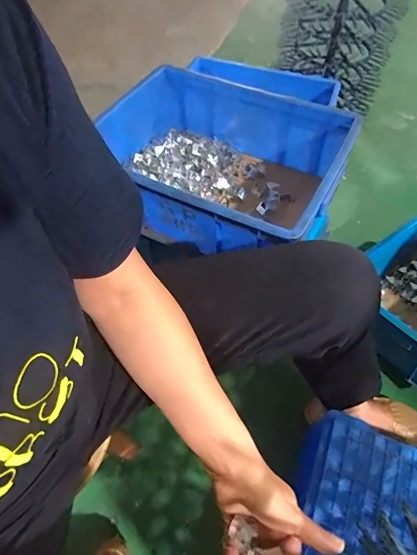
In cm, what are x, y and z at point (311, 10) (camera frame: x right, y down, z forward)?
(29.4, -76.6, 105.0)

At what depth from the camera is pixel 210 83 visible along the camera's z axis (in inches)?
28.00

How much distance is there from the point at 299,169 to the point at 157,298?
50.5 centimetres

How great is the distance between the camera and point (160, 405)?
0.385 metres

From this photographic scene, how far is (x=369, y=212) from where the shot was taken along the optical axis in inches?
48.50

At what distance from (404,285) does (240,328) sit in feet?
2.077

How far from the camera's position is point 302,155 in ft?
2.368

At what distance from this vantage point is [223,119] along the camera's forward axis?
0.750 metres

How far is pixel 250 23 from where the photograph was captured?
5.939 feet

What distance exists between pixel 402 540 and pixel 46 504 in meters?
0.468

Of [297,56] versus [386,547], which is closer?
[386,547]

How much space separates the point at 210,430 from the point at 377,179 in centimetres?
109.3

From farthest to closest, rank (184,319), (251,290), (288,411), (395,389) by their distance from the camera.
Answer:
(395,389)
(288,411)
(251,290)
(184,319)

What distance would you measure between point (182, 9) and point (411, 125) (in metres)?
1.391

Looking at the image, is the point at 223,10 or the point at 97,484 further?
the point at 223,10

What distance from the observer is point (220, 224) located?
0.540 meters

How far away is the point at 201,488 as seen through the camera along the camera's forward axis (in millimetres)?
697

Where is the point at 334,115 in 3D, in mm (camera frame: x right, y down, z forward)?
(214, -276, 622)

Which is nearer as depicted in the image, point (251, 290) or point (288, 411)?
point (251, 290)

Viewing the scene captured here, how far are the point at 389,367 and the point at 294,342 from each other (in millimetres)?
497

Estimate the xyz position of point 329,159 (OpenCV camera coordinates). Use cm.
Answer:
(23.1, -22.6, 70.2)

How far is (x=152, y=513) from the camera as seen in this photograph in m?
0.677

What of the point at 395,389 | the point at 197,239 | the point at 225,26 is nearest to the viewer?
the point at 197,239
